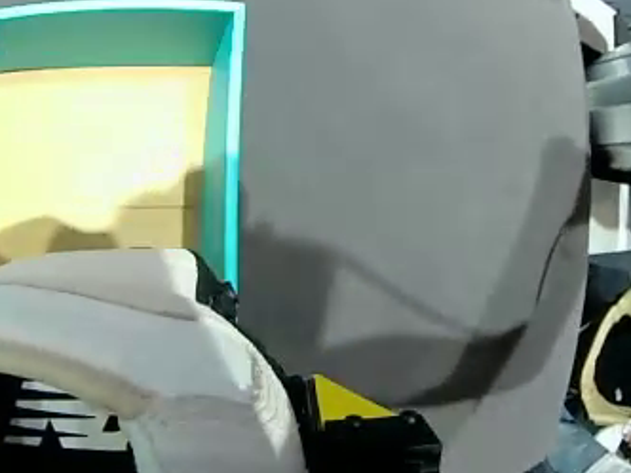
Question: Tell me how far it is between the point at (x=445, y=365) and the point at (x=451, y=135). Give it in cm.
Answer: 30.3 cm

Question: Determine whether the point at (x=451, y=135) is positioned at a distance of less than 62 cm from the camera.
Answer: yes

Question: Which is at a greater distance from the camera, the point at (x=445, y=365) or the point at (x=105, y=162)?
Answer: the point at (x=445, y=365)

